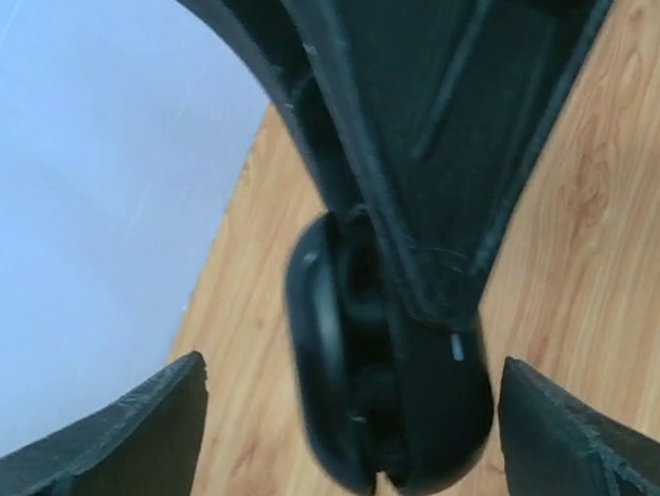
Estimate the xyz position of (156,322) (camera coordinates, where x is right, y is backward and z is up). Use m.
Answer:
(-0.157, -0.586, -0.069)

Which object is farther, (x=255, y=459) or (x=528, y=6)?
(x=255, y=459)

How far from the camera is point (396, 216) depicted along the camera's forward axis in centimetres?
13.0

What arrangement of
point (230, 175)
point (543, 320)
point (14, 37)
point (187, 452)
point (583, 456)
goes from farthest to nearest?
1. point (230, 175)
2. point (14, 37)
3. point (543, 320)
4. point (187, 452)
5. point (583, 456)

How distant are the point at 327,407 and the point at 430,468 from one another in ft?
0.08

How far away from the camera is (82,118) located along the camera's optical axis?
0.51 metres

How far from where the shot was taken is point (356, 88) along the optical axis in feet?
0.42

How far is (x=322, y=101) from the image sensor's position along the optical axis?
0.16 metres

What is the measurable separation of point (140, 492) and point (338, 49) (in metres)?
0.09

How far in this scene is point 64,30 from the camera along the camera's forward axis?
496mm

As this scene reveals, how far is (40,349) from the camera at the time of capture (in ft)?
1.67

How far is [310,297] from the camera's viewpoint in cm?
13.7

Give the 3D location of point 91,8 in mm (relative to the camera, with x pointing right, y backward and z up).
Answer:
(-181, -509, 182)

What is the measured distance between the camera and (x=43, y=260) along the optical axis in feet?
1.66

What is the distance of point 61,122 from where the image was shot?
0.50 meters

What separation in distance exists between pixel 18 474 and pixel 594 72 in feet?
1.52

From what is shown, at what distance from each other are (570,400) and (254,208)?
1.676 feet

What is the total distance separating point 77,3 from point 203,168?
167mm

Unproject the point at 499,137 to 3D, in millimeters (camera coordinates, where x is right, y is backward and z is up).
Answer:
(35, -134, 23)

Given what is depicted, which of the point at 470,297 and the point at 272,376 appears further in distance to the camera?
the point at 272,376

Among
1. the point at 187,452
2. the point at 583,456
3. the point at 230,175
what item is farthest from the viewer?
the point at 230,175

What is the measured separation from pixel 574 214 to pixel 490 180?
316 millimetres

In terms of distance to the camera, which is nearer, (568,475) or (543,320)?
(568,475)
